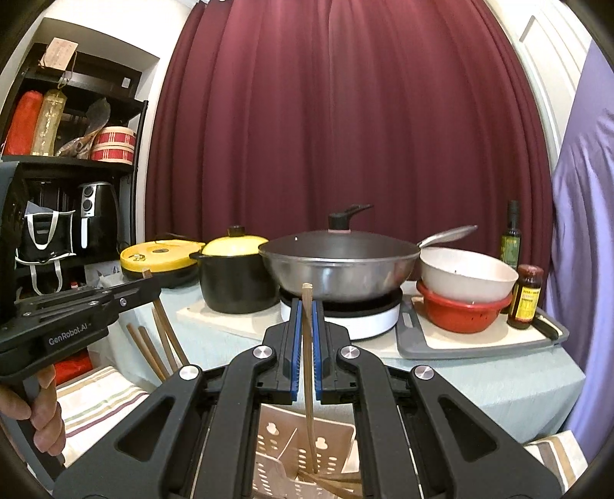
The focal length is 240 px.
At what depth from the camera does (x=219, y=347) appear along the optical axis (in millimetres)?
420

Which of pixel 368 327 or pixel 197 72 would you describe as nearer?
pixel 368 327

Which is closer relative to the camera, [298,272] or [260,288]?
[298,272]

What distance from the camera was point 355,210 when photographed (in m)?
0.514

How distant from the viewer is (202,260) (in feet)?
1.678

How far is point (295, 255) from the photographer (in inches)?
14.61

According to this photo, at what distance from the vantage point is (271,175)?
34.77 inches

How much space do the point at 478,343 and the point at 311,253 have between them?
35.1cm

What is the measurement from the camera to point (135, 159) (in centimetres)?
84.0

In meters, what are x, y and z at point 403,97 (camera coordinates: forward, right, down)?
(0.673, 0.344, -0.538)

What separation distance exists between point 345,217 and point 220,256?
0.925ft

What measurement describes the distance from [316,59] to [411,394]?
1055 millimetres

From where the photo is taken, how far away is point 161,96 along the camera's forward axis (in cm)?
91.5

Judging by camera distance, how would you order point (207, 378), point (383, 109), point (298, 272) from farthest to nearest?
1. point (383, 109)
2. point (298, 272)
3. point (207, 378)

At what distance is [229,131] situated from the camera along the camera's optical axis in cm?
89.9

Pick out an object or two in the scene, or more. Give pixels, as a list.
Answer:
- striped cloth [96, 399]

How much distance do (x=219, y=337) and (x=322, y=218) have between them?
22.22 inches

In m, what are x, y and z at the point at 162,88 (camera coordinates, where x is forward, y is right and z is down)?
(0.910, -0.806, -0.886)
